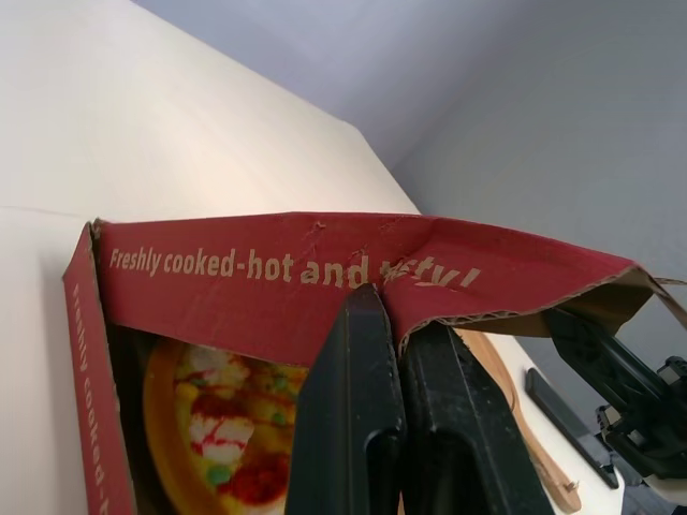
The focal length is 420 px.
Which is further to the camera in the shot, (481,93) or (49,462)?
(481,93)

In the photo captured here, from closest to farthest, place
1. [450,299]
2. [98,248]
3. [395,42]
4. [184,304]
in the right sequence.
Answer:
[450,299] < [184,304] < [98,248] < [395,42]

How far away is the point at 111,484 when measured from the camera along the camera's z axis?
148 millimetres

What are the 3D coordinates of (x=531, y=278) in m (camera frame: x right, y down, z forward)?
(0.035, 0.004, 0.080)

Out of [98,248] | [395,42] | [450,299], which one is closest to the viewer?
[450,299]

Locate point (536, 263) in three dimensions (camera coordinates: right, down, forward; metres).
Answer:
(0.037, 0.001, 0.082)

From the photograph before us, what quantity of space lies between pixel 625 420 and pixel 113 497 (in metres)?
0.234

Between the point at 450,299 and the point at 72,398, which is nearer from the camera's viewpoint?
the point at 450,299

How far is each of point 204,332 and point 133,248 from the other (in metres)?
0.064

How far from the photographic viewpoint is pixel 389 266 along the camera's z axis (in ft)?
0.344

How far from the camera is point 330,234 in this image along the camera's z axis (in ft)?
0.392

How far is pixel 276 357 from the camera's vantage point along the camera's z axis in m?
0.117

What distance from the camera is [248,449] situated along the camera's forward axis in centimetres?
20.4

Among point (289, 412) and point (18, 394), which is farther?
point (289, 412)

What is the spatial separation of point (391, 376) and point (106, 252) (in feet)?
0.578

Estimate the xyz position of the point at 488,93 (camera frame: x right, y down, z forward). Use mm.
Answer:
(296, -336, 863)

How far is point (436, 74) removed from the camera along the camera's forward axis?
2.911ft

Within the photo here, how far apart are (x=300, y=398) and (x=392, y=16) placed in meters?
0.869

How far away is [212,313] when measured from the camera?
0.139 meters

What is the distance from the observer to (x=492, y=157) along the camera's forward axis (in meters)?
0.846

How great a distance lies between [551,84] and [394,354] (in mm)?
935

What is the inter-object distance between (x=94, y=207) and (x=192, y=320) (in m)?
0.162

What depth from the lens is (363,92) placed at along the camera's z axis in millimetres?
849
